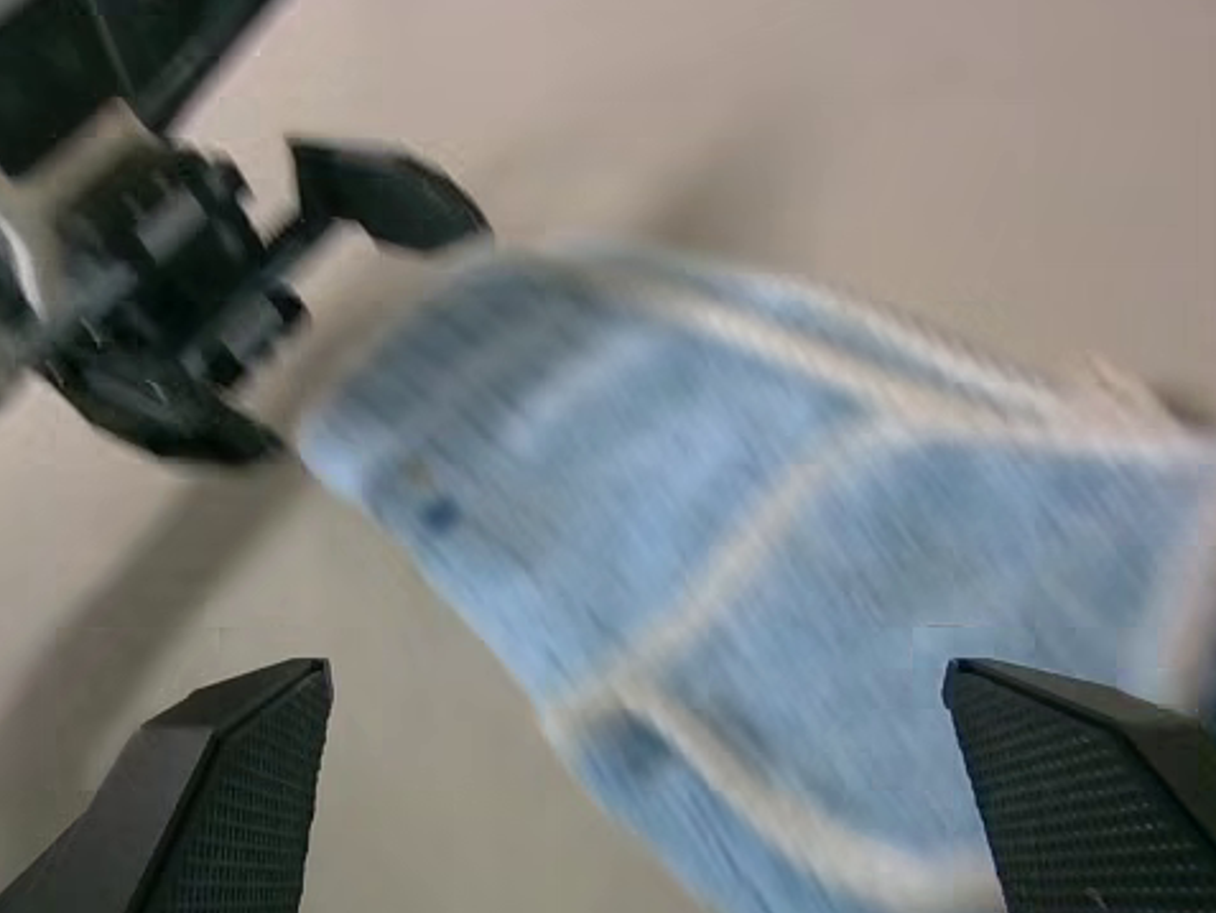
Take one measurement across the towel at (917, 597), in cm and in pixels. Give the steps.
Actual size: about 12.9 cm
Opposite edges: (666, 859), (1125, 380)
Size in pixels = sqrt((1125 - 666)^2 + (859 - 380)^2) = 663 px
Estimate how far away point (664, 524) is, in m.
0.233
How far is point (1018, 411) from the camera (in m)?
0.202
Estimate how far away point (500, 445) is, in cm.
28.1
